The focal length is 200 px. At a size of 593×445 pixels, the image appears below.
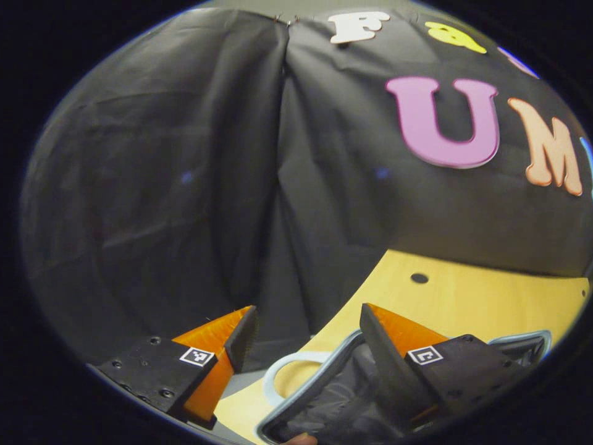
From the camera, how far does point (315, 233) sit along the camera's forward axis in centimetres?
70.0

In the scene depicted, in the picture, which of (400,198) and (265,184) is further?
(265,184)

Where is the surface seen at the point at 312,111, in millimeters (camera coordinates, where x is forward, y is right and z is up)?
(558, 46, 417)

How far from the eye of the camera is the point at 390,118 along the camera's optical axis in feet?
1.405

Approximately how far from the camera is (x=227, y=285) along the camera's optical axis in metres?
0.641

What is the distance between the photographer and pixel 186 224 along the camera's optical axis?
21.12 inches

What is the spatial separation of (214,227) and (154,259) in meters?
0.236

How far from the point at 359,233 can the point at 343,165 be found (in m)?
0.265

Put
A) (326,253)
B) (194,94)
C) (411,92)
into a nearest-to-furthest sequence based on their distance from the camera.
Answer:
(411,92)
(194,94)
(326,253)

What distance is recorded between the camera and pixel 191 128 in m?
0.471

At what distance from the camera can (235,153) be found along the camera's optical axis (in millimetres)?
583

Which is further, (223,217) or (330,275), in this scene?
(330,275)

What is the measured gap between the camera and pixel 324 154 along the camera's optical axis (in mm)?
606

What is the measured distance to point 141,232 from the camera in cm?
44.5

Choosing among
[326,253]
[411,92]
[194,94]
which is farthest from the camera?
[326,253]

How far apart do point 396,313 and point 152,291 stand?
2.310 ft

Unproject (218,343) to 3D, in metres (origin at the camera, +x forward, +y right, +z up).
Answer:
(0.080, -0.043, -0.072)

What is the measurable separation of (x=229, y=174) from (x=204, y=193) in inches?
4.07

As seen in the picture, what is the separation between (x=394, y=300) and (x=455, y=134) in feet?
1.638

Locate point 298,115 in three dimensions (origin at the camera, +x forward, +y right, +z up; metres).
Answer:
(0.590, -0.001, 0.416)

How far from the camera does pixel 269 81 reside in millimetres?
528

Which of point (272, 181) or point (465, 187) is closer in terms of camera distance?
point (465, 187)

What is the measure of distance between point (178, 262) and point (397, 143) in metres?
0.765
